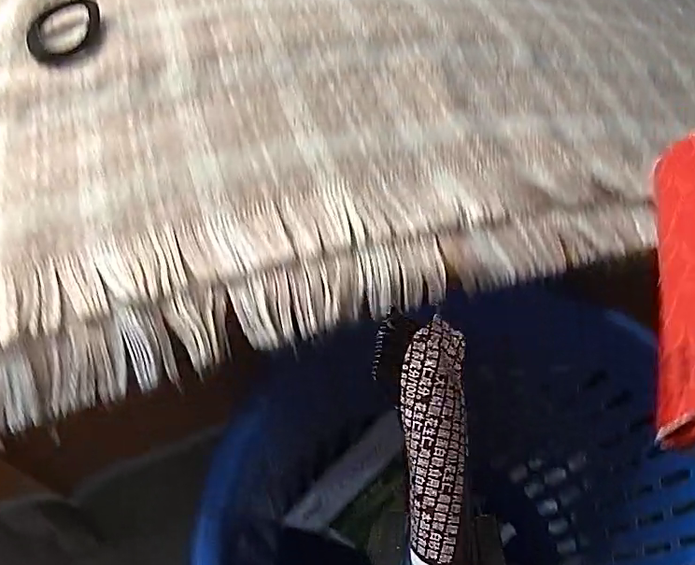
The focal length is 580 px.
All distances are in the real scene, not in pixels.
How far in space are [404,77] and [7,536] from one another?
0.428 m

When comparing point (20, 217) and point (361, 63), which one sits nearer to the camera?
point (20, 217)

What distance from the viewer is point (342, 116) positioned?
0.211 meters

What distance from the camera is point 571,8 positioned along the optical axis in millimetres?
296

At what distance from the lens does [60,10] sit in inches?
8.50

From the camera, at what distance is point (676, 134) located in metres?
0.254

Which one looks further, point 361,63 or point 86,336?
point 361,63

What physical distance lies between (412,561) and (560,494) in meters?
0.301

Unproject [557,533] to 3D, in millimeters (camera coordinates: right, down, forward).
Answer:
(145, 174, 356)

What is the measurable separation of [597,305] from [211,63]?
195 mm

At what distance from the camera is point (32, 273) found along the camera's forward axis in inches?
6.30

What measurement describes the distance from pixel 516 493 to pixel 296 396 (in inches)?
9.39

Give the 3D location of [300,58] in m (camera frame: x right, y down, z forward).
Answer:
(-0.021, -0.092, 0.224)

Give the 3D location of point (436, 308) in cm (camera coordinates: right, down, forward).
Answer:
(2.8, 0.8, 18.1)

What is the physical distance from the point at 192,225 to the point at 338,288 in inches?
1.98

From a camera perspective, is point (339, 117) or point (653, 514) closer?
point (339, 117)

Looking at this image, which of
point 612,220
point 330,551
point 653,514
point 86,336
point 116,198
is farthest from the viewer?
point 330,551

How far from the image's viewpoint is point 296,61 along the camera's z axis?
0.223 meters

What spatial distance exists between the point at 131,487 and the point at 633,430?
362 mm

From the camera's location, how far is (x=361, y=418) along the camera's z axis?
318 mm

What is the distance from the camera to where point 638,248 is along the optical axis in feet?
0.678

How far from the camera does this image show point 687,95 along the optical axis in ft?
0.916

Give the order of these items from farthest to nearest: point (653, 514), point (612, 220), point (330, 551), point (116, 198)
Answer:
point (330, 551), point (653, 514), point (612, 220), point (116, 198)
